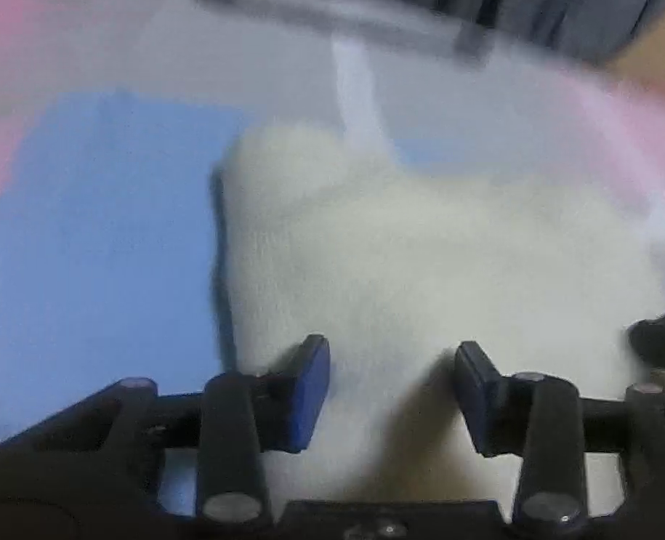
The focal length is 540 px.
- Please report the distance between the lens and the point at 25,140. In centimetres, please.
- 21.9 cm
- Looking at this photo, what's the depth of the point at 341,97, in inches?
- 12.0 in
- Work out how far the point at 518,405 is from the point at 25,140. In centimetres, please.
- 23.2 cm
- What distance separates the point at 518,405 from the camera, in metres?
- 0.107 m
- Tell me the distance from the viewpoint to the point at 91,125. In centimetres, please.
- 23.7 cm
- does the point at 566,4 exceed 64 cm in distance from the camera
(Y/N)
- Y
